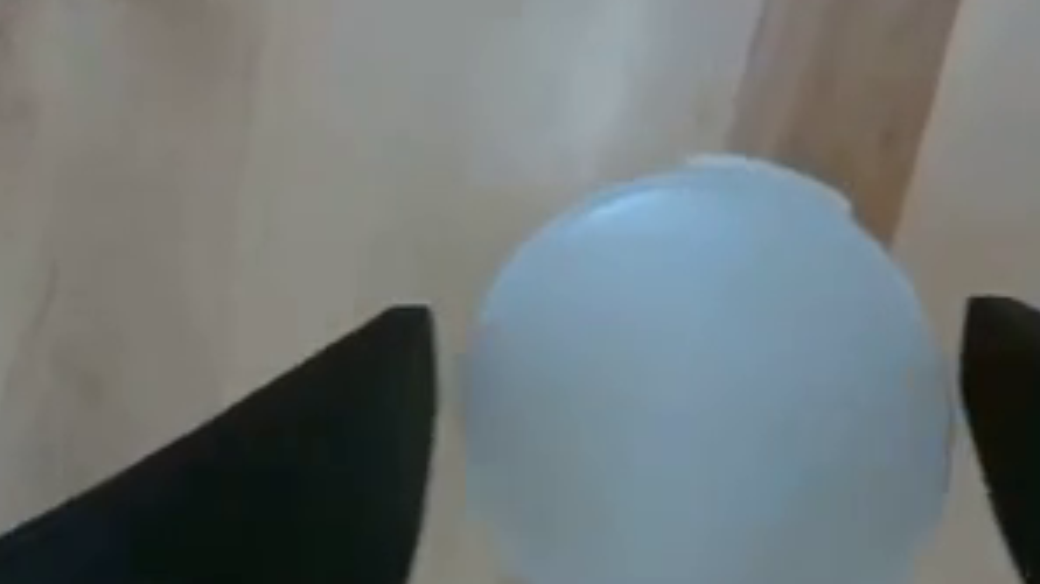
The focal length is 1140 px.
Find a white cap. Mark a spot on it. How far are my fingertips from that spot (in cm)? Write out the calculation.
Where the fingertips would meet: pixel (693, 353), depth ≈ 11.0 cm
White cap: pixel (705, 375), depth ≈ 10.1 cm
Forward = object depth - fingertip depth = 10.1 - 11.0 = -0.9 cm
Right of the fingertips ≈ 0.0 cm
Down from the fingertips ≈ 0.1 cm
Straight-line distance = √(forward² + right² + down²) = √((-0.9)² + 0.0² + 0.1²) = 0.9 cm
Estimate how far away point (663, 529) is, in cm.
10.2
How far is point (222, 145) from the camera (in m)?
0.179
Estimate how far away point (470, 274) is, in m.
0.172
